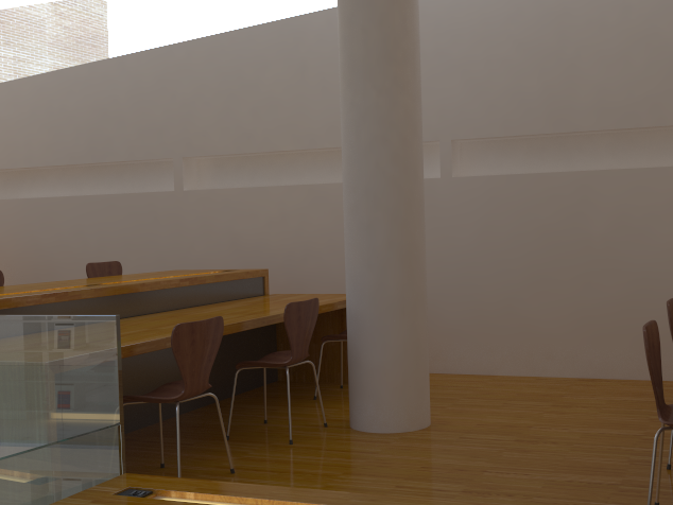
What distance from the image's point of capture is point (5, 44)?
826 cm

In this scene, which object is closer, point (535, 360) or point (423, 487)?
point (423, 487)

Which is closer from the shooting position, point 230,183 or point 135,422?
point 135,422

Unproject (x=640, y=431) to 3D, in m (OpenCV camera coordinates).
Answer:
(1.51, 0.89, 4.61)

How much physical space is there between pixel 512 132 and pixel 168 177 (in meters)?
2.93

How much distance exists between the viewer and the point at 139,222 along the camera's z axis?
25.0ft

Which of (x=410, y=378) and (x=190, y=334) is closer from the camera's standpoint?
(x=190, y=334)

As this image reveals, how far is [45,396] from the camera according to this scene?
133 inches

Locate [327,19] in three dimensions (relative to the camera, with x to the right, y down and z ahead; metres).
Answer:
(-0.06, -1.70, 6.89)

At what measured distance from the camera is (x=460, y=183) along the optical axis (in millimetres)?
6528

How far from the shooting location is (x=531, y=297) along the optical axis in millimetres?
6352

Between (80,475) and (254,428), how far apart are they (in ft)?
6.52

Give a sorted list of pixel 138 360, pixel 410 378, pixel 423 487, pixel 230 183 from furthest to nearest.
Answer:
pixel 230 183
pixel 138 360
pixel 410 378
pixel 423 487

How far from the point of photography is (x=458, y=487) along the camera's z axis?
12.3ft

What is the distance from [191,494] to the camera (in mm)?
2981

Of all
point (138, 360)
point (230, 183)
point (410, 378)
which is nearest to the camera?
point (410, 378)

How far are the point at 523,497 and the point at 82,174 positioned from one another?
5.60m

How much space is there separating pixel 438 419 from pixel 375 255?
101 centimetres

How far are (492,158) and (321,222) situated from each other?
52.5 inches

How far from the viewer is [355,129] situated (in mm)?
4791

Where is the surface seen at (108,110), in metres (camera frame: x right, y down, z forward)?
(-1.84, -1.15, 7.71)

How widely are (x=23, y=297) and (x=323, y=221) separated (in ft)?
9.65

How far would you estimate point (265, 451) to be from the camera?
4.48 meters
